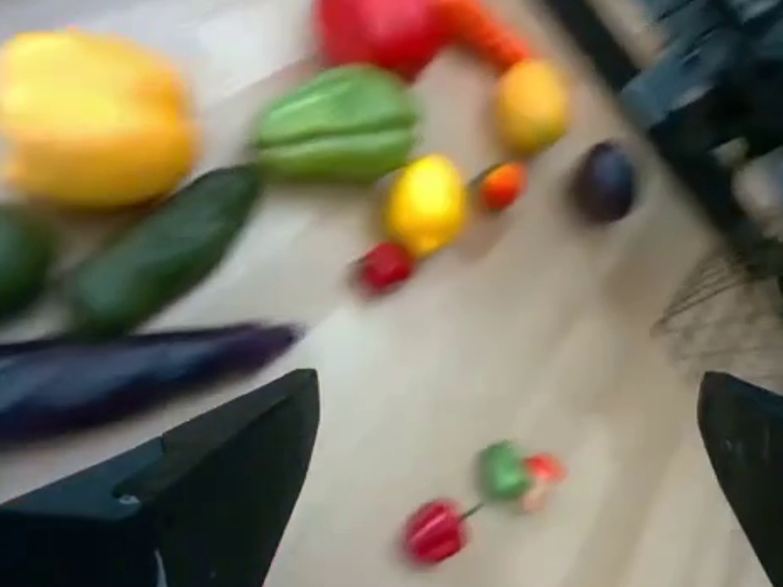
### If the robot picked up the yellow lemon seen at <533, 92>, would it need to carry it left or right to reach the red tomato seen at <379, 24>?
left

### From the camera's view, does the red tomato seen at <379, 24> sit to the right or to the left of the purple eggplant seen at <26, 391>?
right

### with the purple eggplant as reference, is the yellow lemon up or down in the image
up

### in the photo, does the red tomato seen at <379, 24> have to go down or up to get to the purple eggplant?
down

